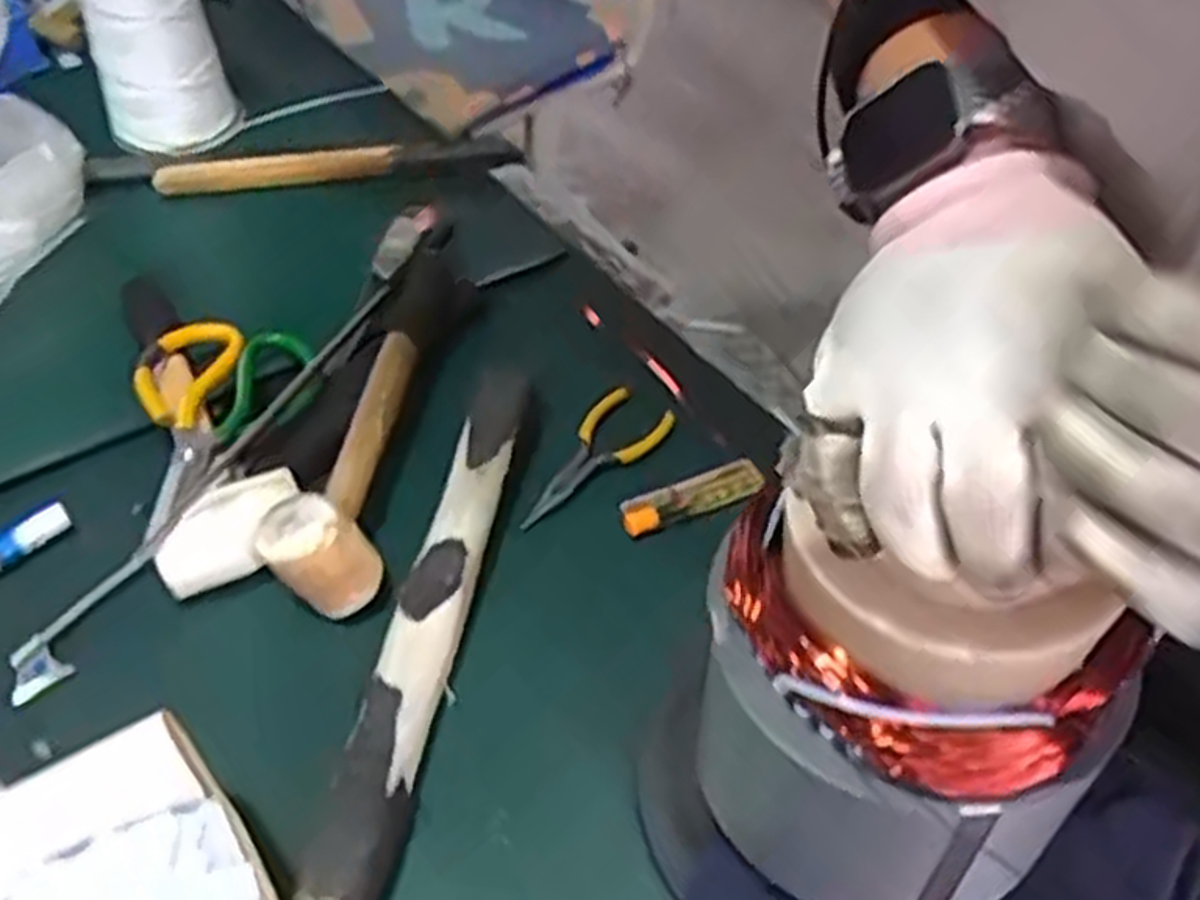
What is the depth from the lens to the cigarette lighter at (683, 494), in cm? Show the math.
Edge pixels: (622, 524), (762, 473)
Actual span across the view ≈ 8.5 cm
Span in the image = √((762 - 622)² + (524 - 473)²) = 149 px
Focal length ≈ 1110 px
Distance from the camera = focal length × actual span / span in the image = 1110 × 8.5 / 149 = 63.3 cm
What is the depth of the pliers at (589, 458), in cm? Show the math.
Edge pixels: (521, 530), (669, 409)
Actual span across the view ≈ 11.2 cm
Span in the image = √((669 - 521)² + (530 - 409)²) = 191 px
Distance from the camera = focal length × actual span / span in the image = 1110 × 11.2 / 191 = 65.1 cm
